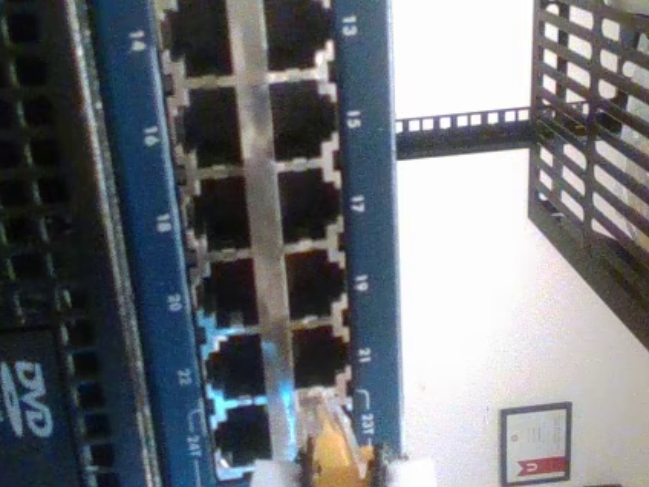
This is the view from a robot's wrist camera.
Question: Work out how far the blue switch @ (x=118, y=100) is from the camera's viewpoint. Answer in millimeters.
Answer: ~141mm

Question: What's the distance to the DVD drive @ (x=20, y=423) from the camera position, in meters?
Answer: ~0.147m

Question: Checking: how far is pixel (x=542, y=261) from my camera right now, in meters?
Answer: ~4.169m

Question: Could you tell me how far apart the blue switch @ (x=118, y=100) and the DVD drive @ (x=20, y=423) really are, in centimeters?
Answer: ~5.3cm

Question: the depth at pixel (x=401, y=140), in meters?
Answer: ~0.926m

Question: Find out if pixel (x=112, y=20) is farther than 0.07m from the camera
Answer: Yep

